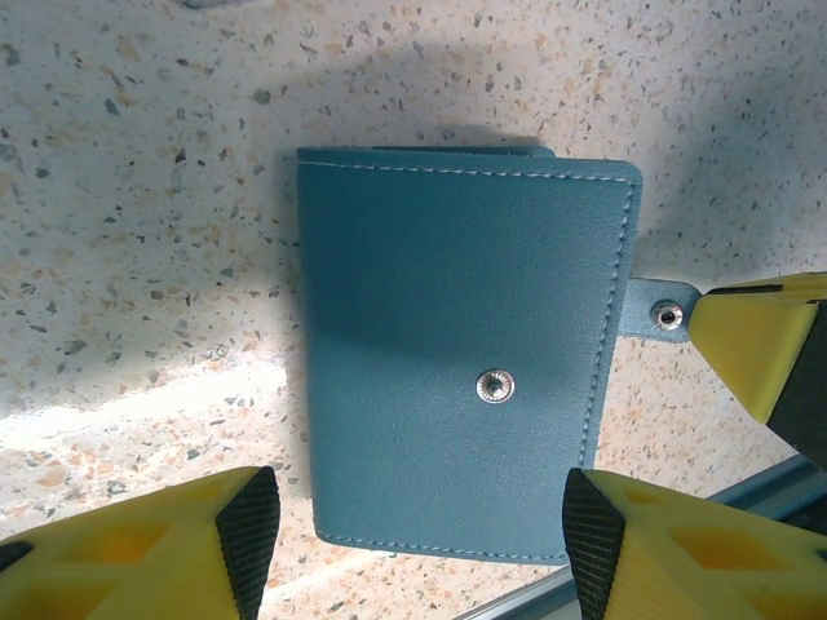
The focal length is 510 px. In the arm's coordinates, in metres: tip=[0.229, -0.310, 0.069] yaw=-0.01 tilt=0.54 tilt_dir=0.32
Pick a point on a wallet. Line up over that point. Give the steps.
Wallet: at (452, 350)
Where the gripper would land: (343, 405)
Gap right in the image: about 0.023 m
Gap up in the image: about 0.015 m
Image right, in the arm's axes = (cos(yaw), sin(yaw)) = (cos(-0.01), sin(-0.01)) = (1.000, -0.010)
Image up, in the arm's axes = (-sin(yaw), cos(yaw)) = (0.010, 1.000)
Move = gap right * image right + gap up * image up = 0.023 * (1.000, -0.010) + 0.015 * (0.010, 1.000) = (0.023, 0.015) m
Target = tip + move = (0.229, -0.310) + (0.023, 0.015) = (0.252, -0.295) m
Distance to move = sqrt(0.023^2 + 0.015^2) = 0.027 m
Lined up already (within 0.02 m)? 0.027 >= 0.02, so no
